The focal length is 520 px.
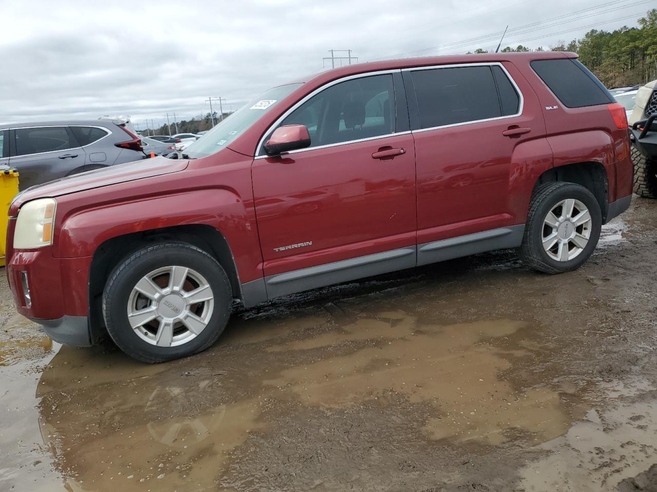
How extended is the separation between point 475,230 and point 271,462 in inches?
97.4

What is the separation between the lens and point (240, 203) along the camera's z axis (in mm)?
3338

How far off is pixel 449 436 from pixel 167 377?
173cm

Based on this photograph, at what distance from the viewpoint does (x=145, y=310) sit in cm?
323

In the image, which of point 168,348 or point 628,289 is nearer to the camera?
point 168,348

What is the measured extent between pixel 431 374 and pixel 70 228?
2250 mm

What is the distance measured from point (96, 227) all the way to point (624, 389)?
3.02 m

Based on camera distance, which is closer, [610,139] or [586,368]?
[586,368]

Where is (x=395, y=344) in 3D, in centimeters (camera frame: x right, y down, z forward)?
(43, 64, 336)

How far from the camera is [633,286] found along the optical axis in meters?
4.05

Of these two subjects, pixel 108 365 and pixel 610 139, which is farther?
pixel 610 139

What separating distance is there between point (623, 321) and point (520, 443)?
165cm

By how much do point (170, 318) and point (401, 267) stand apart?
65.9 inches

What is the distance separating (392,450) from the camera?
90.7 inches

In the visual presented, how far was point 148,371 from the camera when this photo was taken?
329 centimetres

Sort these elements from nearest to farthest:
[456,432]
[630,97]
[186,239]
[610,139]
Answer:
[456,432]
[186,239]
[610,139]
[630,97]

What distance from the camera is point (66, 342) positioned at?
3209 mm

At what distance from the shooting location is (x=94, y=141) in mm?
7805

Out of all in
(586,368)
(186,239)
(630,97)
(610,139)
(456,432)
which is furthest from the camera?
(630,97)

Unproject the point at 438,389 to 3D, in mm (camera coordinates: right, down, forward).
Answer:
(585, 769, 2783)

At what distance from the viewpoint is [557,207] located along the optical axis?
4.32 metres

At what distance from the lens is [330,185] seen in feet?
11.5

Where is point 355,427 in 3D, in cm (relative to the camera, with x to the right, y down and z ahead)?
(13, 87, 250)
